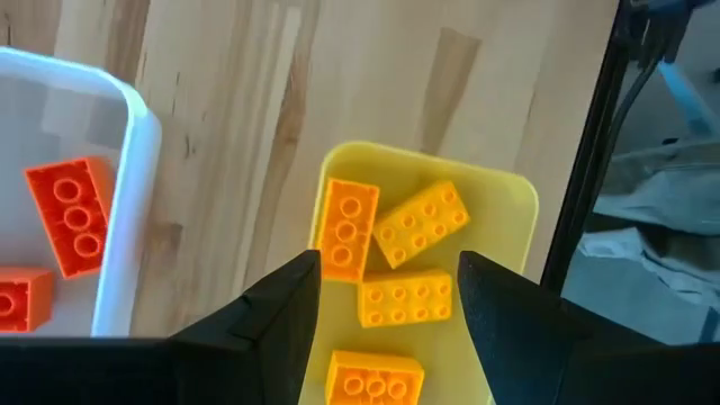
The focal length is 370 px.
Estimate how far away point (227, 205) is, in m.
0.24
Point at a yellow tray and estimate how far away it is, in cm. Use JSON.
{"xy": [498, 195], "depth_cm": 24.0}
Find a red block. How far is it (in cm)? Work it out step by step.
Pixel: (71, 185)
Edges: (66, 161), (89, 274)
Span in pixels = √((89 - 66)² + (274 - 161)²) = 115 px
Actual span ≈ 6.6 cm
Depth = focal length · actual span / span in pixels = 370 · 6.6 / 115 = 21.2 cm
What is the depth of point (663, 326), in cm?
133.8
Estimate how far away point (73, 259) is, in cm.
20.8
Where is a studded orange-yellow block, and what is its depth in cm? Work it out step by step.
Pixel: (351, 197)
Edges: (337, 279), (354, 183)
Span in pixels = √((354 - 337)² + (279 - 183)²) = 97 px
Actual span ≈ 6.3 cm
Depth = focal length · actual span / span in pixels = 370 · 6.3 / 97 = 24.0 cm
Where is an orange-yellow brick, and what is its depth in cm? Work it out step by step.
Pixel: (401, 298)
Edges: (358, 303), (452, 293)
Span in pixels = √((452 - 358)² + (303 - 293)²) = 95 px
Actual span ≈ 6.8 cm
Depth = focal length · actual span / span in pixels = 370 · 6.8 / 95 = 26.5 cm
